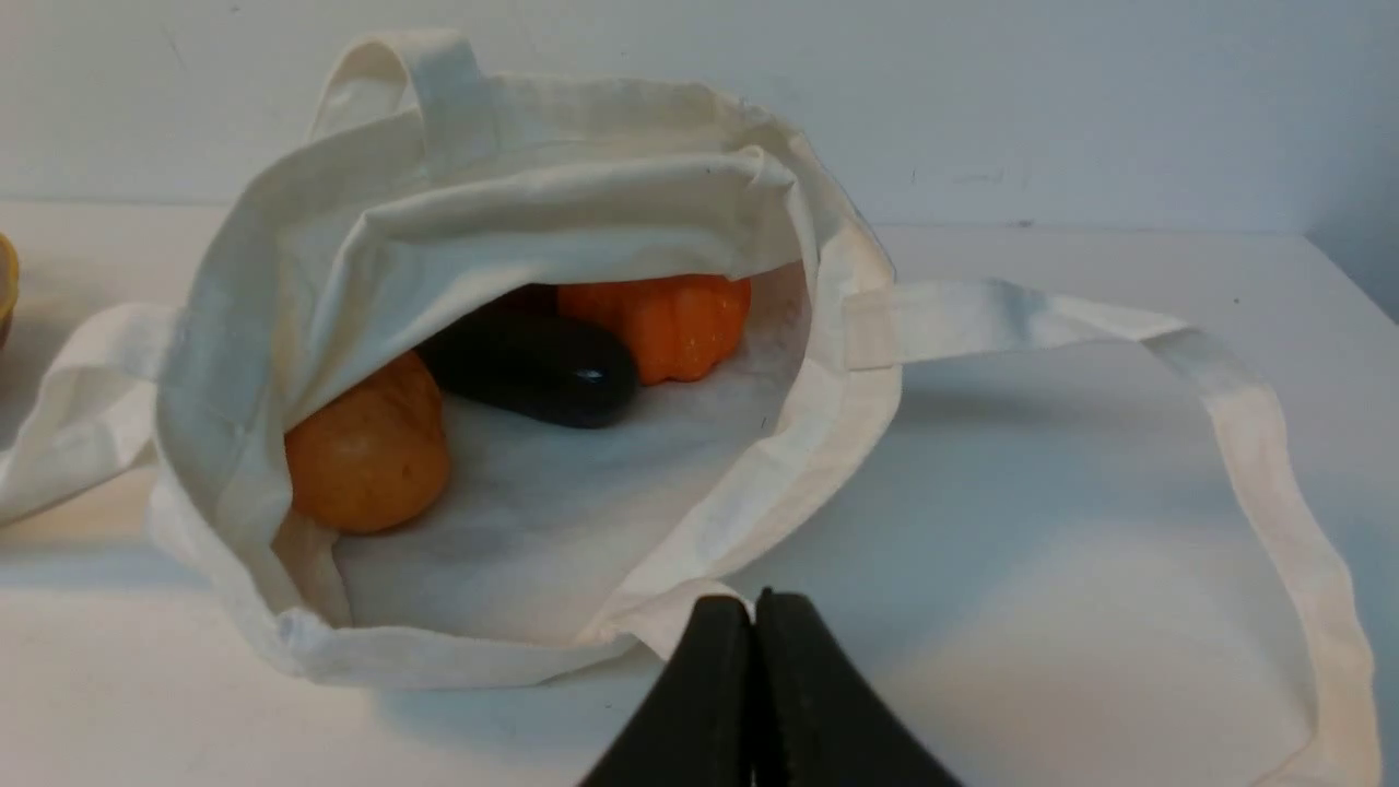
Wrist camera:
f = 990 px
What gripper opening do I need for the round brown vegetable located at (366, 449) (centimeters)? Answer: 5.8 cm
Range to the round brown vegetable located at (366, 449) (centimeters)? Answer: 32.3 cm
